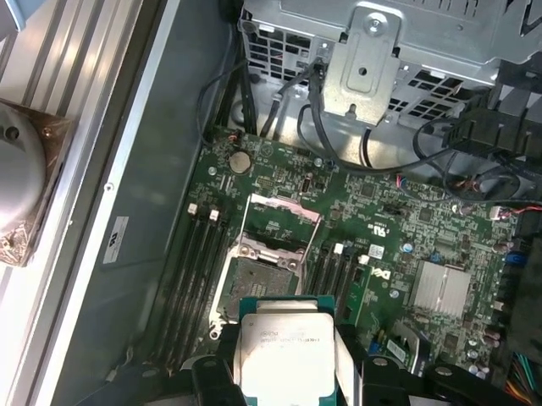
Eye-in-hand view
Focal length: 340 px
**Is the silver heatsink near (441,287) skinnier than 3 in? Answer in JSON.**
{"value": true}

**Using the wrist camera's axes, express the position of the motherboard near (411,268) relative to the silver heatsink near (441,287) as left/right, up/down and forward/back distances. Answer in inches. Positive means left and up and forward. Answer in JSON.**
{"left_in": 1, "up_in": 1, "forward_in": 0}

